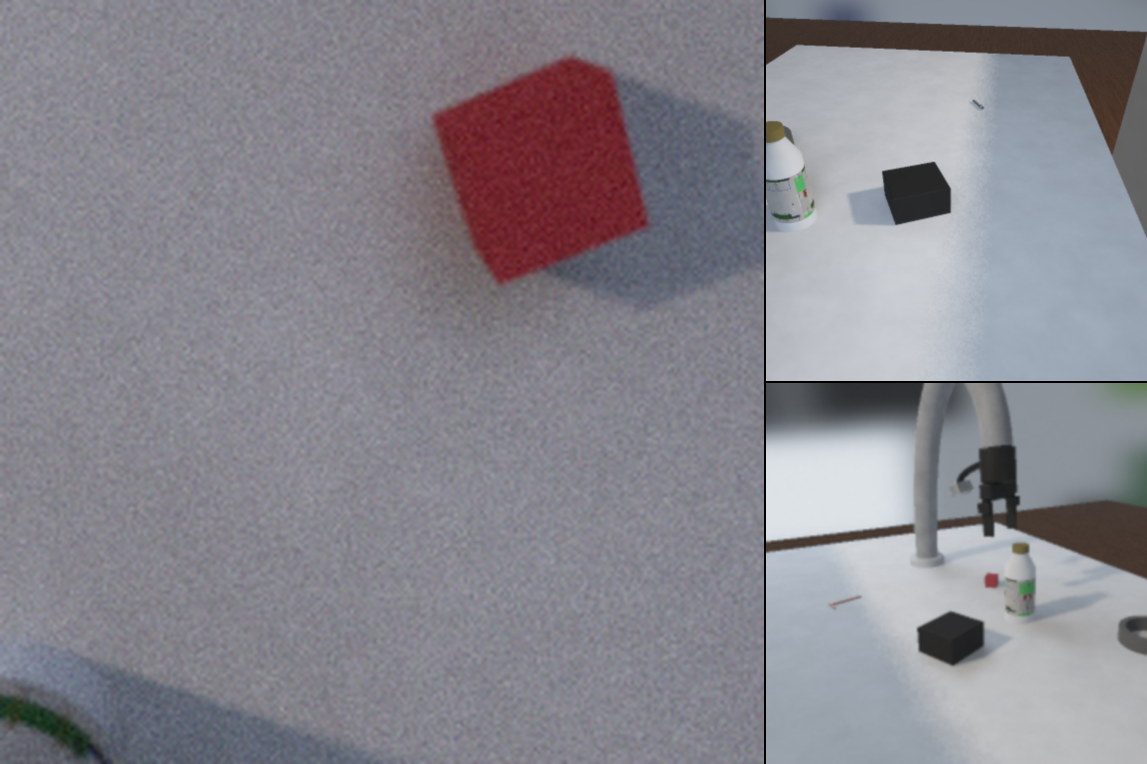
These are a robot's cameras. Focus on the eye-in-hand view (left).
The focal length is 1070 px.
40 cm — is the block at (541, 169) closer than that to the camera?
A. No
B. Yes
B. Yes

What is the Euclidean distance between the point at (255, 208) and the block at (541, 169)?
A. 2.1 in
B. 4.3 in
A. 2.1 in

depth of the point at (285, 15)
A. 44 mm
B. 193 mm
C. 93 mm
B. 193 mm

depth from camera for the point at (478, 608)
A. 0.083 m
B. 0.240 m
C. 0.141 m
B. 0.240 m

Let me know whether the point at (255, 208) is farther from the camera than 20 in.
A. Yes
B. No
B. No

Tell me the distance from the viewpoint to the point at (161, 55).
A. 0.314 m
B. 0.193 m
B. 0.193 m

